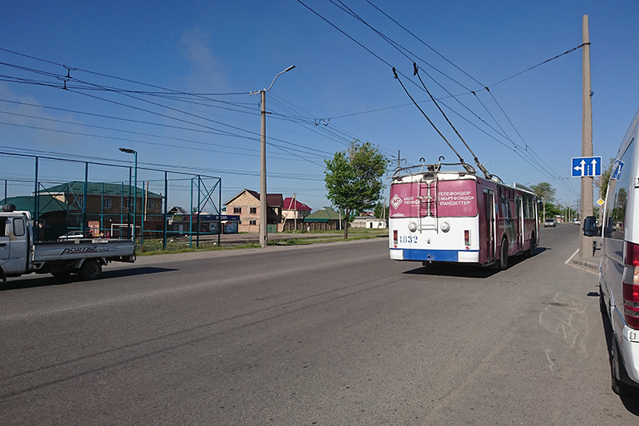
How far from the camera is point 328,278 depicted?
12.4 m

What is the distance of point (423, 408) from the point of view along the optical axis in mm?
4035

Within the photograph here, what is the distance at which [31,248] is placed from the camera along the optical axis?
1100 centimetres

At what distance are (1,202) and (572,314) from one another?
20.4m

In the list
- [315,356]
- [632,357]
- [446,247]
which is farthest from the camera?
[446,247]

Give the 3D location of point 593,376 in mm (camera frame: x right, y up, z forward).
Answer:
(2942, -1761, 4895)

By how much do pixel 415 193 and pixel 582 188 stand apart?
9.19 metres

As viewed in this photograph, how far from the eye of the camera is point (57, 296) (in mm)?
9547

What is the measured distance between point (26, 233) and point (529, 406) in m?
11.4

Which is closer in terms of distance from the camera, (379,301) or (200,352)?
(200,352)

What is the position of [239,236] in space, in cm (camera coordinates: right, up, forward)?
(-902, -260, 5112)

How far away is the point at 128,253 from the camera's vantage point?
1343cm

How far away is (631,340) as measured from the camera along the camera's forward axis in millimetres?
3434

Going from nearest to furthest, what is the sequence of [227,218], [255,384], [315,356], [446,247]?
1. [255,384]
2. [315,356]
3. [446,247]
4. [227,218]

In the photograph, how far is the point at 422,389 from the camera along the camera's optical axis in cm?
445

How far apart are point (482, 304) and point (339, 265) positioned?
770 centimetres

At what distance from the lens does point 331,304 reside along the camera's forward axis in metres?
8.61

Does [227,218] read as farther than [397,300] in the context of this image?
Yes

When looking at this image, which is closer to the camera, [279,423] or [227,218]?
[279,423]

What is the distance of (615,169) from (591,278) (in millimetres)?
8686

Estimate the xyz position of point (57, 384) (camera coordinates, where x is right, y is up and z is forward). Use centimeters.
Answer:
(-259, -170, 450)

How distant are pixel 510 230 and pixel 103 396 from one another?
46.5ft

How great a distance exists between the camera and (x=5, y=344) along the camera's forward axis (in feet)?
19.1
